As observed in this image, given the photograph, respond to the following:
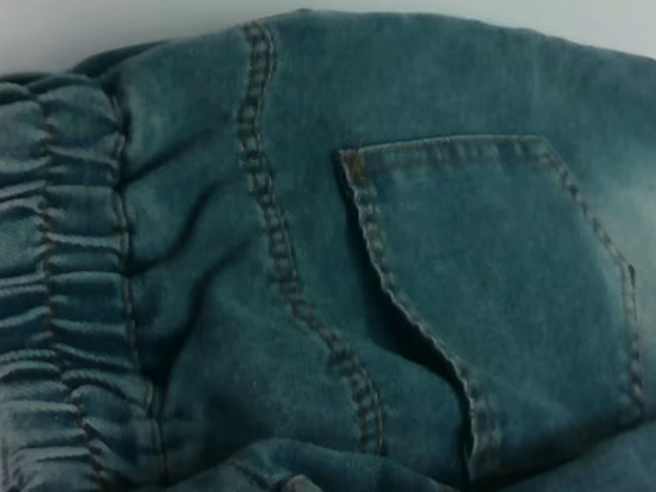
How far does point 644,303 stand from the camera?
373 millimetres

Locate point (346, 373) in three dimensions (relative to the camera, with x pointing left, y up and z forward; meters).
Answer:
(-0.005, -0.033, 0.247)

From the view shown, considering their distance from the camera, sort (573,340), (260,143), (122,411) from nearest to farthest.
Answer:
(122,411) < (260,143) < (573,340)

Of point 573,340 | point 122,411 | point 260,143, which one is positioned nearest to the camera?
point 122,411

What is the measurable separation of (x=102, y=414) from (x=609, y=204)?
0.235 metres

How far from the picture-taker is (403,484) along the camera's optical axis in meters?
0.243

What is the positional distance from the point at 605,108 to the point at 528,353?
0.127 metres

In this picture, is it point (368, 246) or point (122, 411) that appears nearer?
point (122, 411)

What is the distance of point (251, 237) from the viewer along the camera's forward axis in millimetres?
260

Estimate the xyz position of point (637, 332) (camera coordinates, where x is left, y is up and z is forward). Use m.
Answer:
(-0.114, -0.032, 0.364)

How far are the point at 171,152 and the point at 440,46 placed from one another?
4.76 inches

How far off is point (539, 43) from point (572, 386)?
129 mm

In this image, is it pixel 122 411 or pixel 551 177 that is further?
pixel 551 177

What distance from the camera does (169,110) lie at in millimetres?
251

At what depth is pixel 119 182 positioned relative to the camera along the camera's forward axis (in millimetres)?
237

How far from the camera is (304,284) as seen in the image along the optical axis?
26.7cm

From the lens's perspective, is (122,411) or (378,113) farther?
(378,113)

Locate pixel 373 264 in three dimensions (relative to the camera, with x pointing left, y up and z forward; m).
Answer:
(-0.014, -0.005, 0.289)

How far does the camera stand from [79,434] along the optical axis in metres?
0.214

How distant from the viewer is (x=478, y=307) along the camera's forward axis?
0.310 meters

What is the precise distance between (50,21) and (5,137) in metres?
0.057

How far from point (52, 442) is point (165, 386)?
1.15 inches

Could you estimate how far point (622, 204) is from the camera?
0.385m
